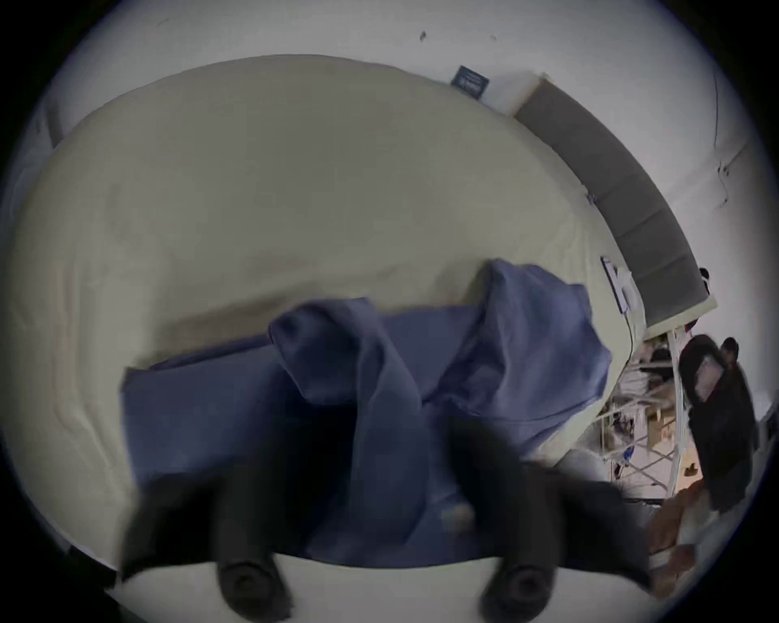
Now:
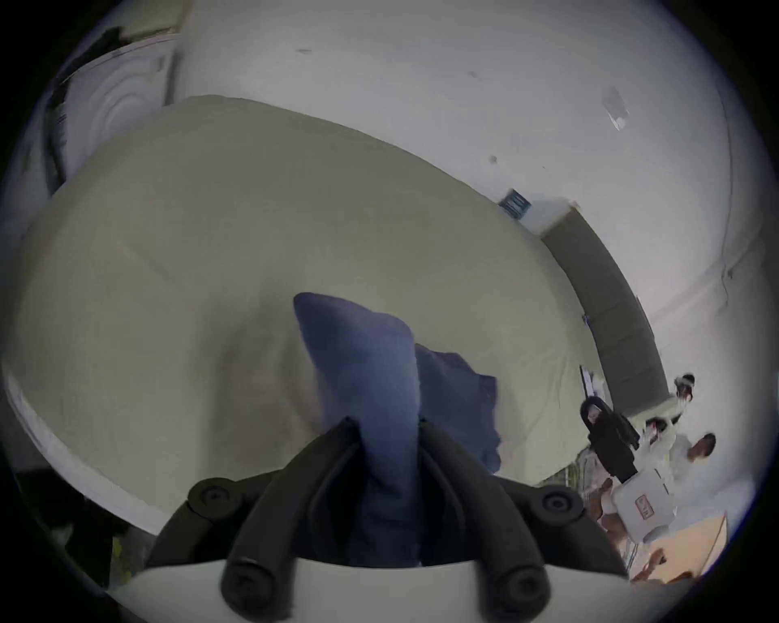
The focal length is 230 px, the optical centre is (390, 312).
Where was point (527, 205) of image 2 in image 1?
[485, 81]
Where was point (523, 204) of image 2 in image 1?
[481, 82]
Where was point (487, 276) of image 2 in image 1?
[440, 134]
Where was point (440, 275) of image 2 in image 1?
[339, 132]
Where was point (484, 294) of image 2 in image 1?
[439, 152]
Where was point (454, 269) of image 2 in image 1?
[372, 124]
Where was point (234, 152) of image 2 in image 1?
out of view
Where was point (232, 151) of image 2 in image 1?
out of view
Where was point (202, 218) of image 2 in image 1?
out of view
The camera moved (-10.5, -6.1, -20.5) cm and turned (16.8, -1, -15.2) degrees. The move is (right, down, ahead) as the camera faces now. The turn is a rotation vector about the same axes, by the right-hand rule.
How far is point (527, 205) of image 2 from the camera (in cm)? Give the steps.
In image 1: (485, 81)
Lens distortion: too large to triangulate
Estimated depth ~ 107.3 cm
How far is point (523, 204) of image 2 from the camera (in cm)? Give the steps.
In image 1: (481, 82)
Lens distortion: too large to triangulate
Estimated depth ~ 107.3 cm
